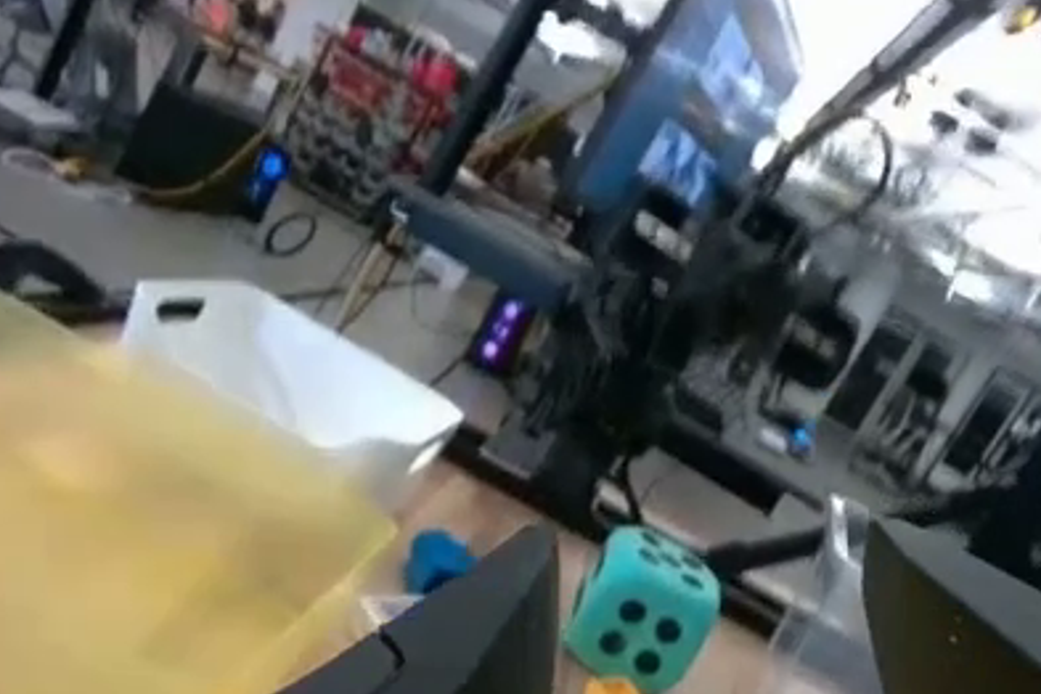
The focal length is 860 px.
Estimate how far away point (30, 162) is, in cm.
379.8
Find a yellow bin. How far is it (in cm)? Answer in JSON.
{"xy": [80, 554], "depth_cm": 39.7}
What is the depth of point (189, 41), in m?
4.366
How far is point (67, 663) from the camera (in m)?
0.271
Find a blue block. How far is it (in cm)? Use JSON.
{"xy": [443, 552], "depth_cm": 53.1}
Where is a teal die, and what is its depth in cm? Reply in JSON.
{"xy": [644, 613], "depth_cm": 54.7}
